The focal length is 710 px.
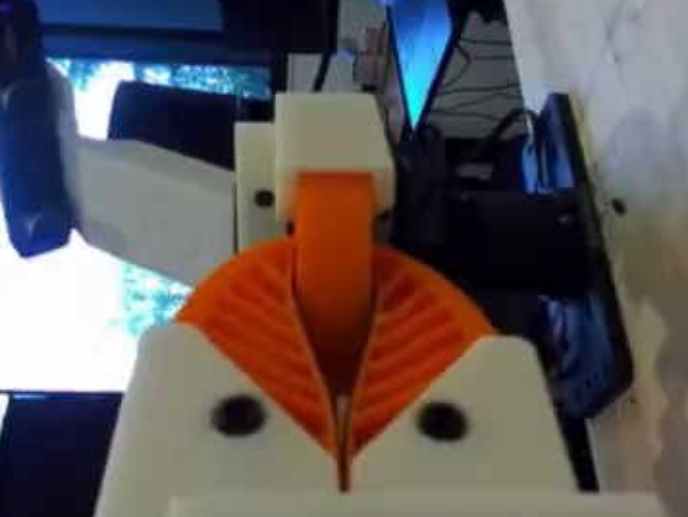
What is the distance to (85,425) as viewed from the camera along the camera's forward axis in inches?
79.32

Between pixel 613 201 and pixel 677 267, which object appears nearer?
pixel 677 267

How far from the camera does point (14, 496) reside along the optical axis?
1.880m

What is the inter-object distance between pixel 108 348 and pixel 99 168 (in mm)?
2415

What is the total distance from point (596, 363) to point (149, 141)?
0.849 ft

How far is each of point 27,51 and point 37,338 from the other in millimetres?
2480

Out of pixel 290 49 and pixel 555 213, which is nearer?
pixel 555 213

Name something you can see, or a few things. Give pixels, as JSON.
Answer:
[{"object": "orange block", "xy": [330, 261]}, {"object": "white holder", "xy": [326, 145]}]

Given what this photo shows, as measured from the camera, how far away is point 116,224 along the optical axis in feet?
1.043

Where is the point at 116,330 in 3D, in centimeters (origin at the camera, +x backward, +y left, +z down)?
(-260.5, 84.3, 26.7)

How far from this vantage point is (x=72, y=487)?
190.5 cm

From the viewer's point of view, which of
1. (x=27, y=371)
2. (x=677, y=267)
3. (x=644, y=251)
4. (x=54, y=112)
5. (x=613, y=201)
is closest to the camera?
(x=54, y=112)

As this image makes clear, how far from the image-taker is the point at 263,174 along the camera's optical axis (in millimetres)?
267

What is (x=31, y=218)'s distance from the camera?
0.318 metres

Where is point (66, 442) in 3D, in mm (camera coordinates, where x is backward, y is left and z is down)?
(-1975, 776, 514)

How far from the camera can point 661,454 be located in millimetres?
337

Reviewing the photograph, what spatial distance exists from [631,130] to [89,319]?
2.504 m

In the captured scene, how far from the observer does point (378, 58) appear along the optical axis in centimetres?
212.5
